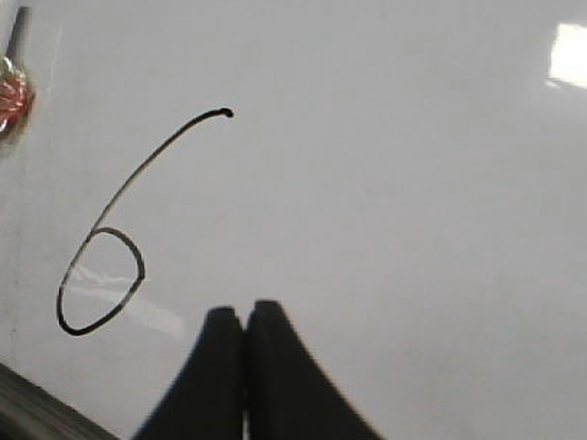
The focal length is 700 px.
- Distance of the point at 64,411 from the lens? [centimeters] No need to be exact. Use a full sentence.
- The point at 64,411 has a depth from the camera of 31 cm.
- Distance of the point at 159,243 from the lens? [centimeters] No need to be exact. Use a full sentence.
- The point at 159,243 has a depth from the camera of 31 cm.
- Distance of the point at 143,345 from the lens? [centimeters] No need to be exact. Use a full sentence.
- The point at 143,345 has a depth from the camera of 30 cm.
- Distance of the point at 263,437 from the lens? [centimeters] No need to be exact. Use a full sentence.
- The point at 263,437 has a depth from the camera of 9 cm.
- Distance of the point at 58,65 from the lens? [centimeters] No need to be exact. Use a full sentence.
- The point at 58,65 has a depth from the camera of 37 cm.
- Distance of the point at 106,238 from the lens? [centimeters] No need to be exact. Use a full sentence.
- The point at 106,238 has a depth from the camera of 33 cm.
